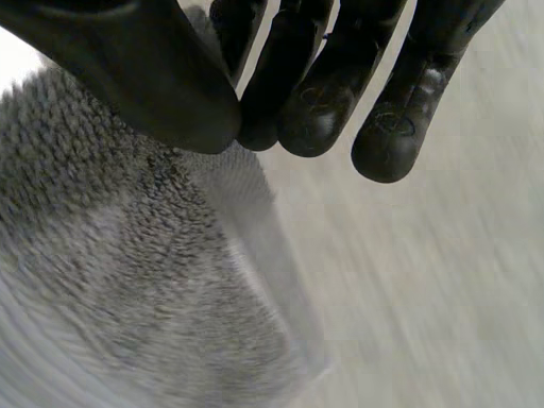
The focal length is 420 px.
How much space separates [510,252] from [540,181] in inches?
3.58

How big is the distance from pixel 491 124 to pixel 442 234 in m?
0.143

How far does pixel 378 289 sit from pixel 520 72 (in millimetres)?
310

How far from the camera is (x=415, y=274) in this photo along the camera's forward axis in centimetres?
52.5

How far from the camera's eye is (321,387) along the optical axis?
1.785 feet

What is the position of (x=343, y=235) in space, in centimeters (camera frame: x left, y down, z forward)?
(-8.9, 3.9, 53.2)

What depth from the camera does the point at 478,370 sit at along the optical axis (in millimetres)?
524

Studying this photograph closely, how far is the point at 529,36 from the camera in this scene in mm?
495

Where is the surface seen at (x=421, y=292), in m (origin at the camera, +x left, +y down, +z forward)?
(-0.182, 0.108, 0.526)

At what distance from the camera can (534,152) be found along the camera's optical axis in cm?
50.4

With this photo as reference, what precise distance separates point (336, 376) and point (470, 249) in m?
0.229

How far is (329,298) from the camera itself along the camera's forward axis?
1.763ft

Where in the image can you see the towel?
(130,252)

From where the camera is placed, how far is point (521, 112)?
503 millimetres

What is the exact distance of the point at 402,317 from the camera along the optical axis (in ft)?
1.738
